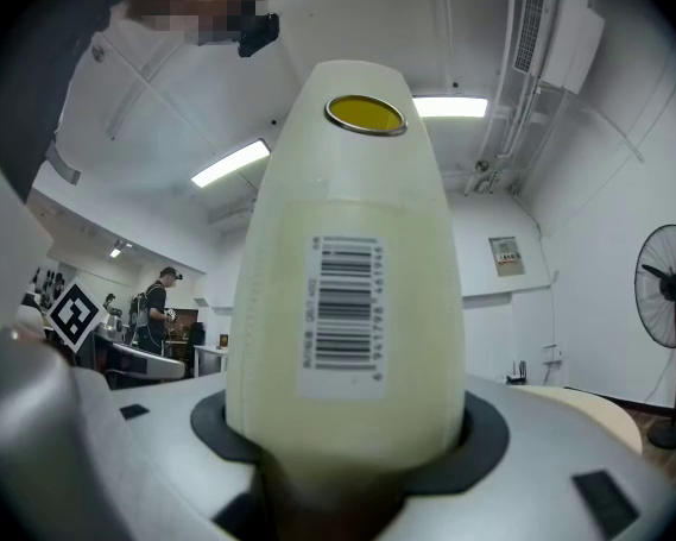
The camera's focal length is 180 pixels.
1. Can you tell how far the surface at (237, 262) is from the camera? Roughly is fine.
About 329 centimetres.
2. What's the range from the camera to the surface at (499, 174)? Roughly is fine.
About 183 centimetres.
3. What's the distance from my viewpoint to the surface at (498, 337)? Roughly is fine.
About 169 centimetres.
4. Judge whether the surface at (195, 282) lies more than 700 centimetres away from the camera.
Nope.
